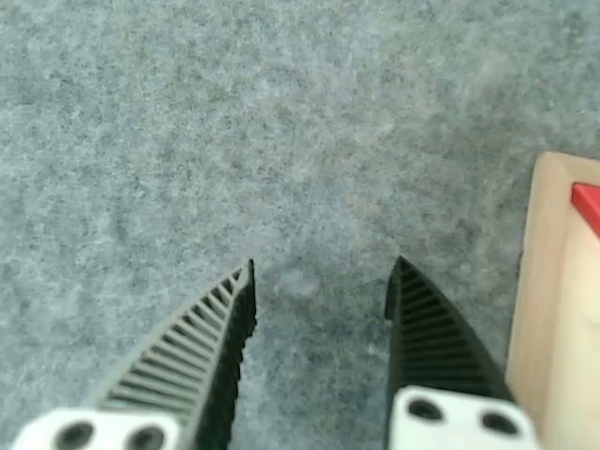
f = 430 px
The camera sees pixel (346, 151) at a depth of 11.6cm.
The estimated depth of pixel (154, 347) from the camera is 8.5cm.
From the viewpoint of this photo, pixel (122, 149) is 11.6cm away.
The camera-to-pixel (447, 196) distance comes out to 11.5cm.
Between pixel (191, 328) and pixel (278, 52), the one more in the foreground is pixel (191, 328).
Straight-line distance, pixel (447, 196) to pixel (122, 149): 8.9cm.
